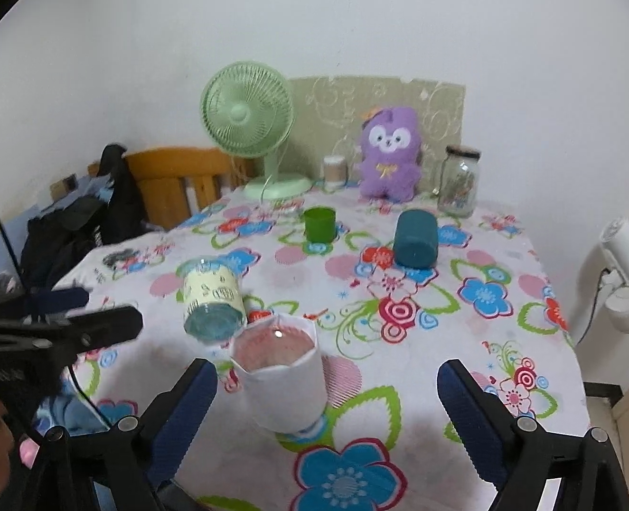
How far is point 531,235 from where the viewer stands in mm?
615

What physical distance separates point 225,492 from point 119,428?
6.38 inches

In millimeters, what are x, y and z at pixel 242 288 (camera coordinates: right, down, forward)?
(-97, 43, 384)

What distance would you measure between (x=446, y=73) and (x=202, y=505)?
81.8 centimetres

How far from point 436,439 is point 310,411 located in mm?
108

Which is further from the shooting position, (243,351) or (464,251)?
(464,251)

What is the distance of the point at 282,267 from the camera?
42.1 centimetres

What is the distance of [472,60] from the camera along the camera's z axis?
19.15 inches

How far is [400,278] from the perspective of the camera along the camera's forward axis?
37.9 centimetres

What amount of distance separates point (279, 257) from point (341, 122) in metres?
0.434

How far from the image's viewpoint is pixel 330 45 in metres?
0.589

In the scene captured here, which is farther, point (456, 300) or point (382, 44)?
point (382, 44)

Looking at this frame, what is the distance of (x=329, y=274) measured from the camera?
0.398 m

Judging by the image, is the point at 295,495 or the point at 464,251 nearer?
the point at 295,495

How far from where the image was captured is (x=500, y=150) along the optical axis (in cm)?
56.3

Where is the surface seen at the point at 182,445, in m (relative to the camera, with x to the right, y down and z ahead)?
(-0.043, 0.059, 0.071)

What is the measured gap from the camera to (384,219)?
543 millimetres
